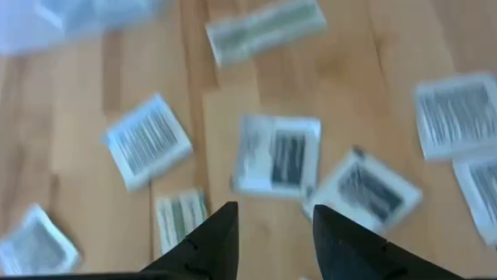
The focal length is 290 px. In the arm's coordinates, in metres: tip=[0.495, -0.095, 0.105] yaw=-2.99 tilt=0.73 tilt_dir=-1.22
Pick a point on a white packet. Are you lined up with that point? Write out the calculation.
White packet: pixel (464, 125)
Where the gripper would land if lowered vertically: (290, 240)
Gap right in the picture ≈ 0.114 m
Gap up in the picture ≈ 0.068 m
Picture right, in the arm's axes = (cos(yaw), sin(yaw)) = (cos(-2.99), sin(-2.99)) = (-0.989, -0.151)
Picture up, in the arm's axes = (-sin(yaw), cos(yaw)) = (0.151, -0.989)
Move = gap right × picture right + gap up × picture up = 0.114 × (-0.989, -0.151) + 0.068 × (0.151, -0.989) = (-0.102, -0.084) m
Goal = tip + move = (0.495, -0.095) + (-0.102, -0.084) = (0.393, -0.179) m
Distance to move = √((-0.102)² + (-0.084)²) = 0.132 m
Lined up (within 0.02 m)? 0.132 ≥ 0.02, so no
